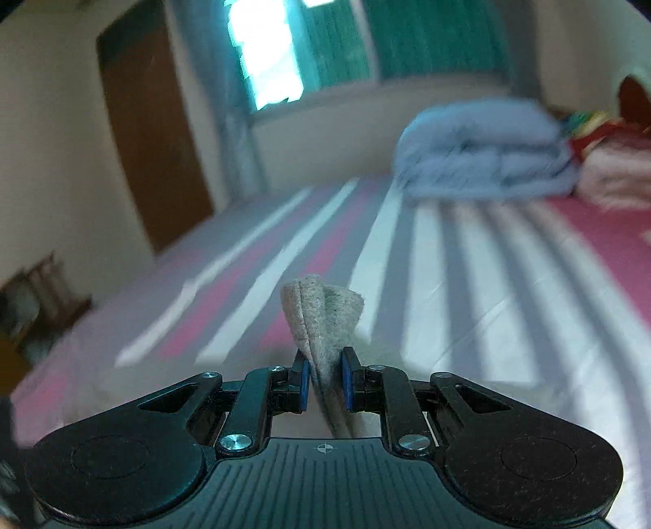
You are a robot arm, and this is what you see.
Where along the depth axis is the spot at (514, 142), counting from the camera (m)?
0.62 meters
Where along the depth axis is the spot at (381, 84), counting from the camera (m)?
1.39 meters
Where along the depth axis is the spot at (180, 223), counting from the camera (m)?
2.09 meters
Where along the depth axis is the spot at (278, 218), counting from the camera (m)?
1.00 meters
